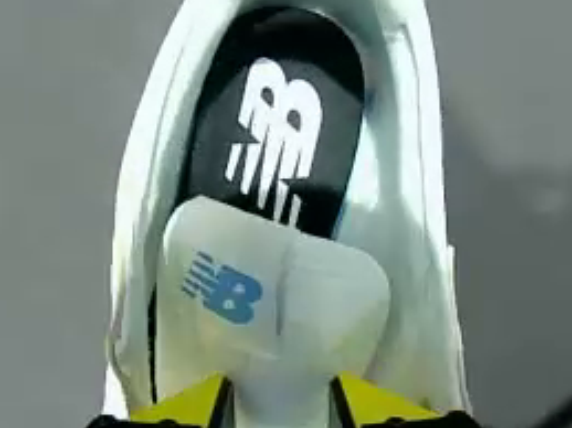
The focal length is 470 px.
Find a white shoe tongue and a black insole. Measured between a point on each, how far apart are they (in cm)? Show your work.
White shoe tongue: pixel (279, 307), depth ≈ 11.2 cm
Black insole: pixel (279, 113), depth ≈ 16.2 cm
Difference in the image plane ≈ 5.7 cm
Depth difference = 16.2 − 11.2 = 5.0 cm
Straight-line distance = √(difference in the image plane² + depth difference²) = √(5.7² + 5.0²) = 7.6 cm
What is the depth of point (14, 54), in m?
0.21
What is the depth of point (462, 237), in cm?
19.6
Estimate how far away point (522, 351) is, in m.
0.19
